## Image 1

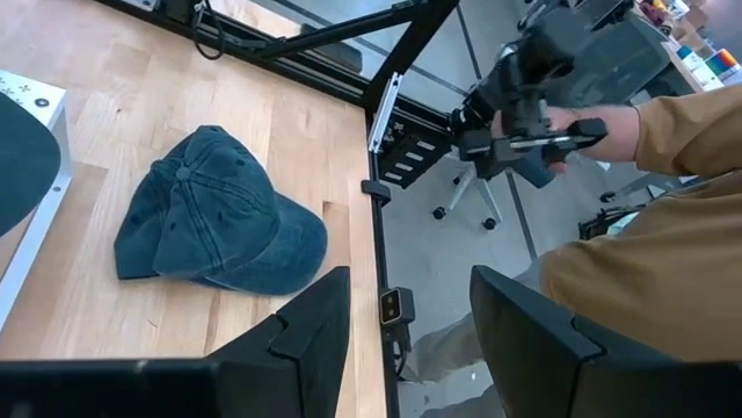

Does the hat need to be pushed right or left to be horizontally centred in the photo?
right
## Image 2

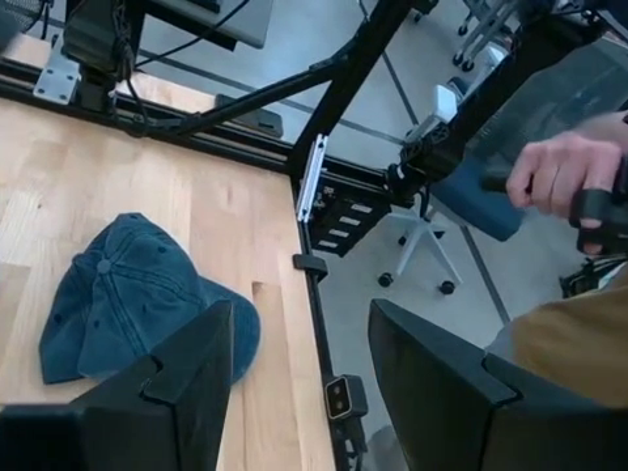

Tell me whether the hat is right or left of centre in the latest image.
left
